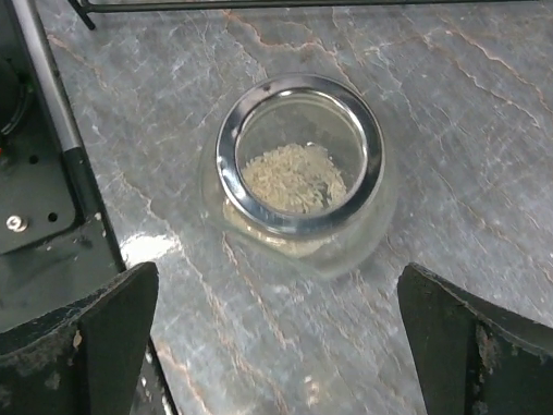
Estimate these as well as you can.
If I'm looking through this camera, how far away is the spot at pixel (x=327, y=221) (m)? roughly 0.175 m
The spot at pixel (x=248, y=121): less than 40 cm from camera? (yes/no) yes
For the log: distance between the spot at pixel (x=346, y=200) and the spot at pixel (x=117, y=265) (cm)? roughly 16.3 cm
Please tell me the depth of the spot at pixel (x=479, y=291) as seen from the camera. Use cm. roughly 26.1 cm
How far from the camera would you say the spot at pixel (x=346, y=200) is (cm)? roughly 17.5 cm
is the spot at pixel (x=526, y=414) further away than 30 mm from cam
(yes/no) yes
